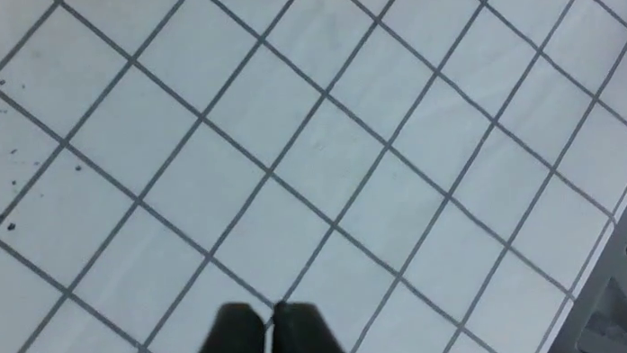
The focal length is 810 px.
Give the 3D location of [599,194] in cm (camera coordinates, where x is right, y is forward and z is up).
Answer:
(15.0, 44.2, -1.0)

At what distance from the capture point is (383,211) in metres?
0.393

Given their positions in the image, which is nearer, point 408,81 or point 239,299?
point 239,299

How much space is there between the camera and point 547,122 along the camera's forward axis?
1.426 ft

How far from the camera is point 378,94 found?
0.400 m

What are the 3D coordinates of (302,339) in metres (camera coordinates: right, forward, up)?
(-0.001, 0.102, -0.020)

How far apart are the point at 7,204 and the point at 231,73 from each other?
116 millimetres

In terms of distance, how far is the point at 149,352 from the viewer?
0.343 m

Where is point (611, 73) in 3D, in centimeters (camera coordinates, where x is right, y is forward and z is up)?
(16.1, 45.4, 5.6)

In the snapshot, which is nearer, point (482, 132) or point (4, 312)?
point (4, 312)

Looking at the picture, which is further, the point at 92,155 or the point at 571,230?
the point at 571,230

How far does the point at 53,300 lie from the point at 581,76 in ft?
0.967

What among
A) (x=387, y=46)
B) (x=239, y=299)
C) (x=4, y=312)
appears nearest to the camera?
(x=4, y=312)

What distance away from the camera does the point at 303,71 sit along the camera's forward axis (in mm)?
387

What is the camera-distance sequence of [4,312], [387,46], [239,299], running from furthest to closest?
[387,46]
[239,299]
[4,312]

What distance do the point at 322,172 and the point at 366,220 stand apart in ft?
0.103

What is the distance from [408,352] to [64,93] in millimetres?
198

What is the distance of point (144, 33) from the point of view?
1.178 ft

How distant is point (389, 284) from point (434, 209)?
0.044 metres

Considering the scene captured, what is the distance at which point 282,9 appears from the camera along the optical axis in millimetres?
386

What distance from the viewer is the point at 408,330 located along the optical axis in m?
0.390

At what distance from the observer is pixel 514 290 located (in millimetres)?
415

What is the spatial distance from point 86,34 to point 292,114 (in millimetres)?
101
